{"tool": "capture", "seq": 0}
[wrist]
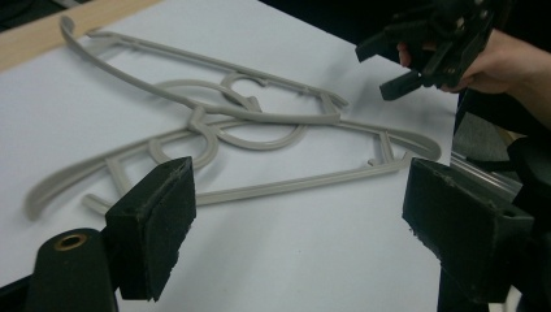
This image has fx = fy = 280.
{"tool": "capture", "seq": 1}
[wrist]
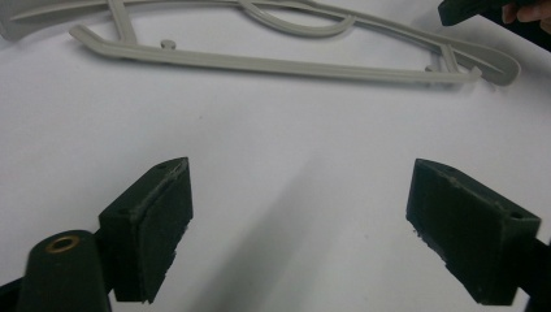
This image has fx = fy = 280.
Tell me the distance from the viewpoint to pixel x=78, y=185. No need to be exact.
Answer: ~14cm
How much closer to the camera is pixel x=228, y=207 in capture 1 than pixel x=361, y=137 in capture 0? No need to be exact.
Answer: 20cm
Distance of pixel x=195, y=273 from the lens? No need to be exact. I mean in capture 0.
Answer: ~22cm
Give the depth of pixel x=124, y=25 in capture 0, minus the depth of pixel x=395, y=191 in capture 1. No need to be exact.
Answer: 22cm
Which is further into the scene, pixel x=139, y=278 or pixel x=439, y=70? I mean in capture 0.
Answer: pixel x=439, y=70
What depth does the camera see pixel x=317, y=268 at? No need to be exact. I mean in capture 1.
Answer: ~15cm
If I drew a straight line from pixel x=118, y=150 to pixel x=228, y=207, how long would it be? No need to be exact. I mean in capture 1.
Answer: ~7cm
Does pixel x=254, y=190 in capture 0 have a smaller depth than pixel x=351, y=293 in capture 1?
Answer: no
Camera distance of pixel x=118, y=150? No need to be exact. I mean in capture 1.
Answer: ~16cm
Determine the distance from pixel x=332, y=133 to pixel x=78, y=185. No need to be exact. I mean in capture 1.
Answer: ~16cm
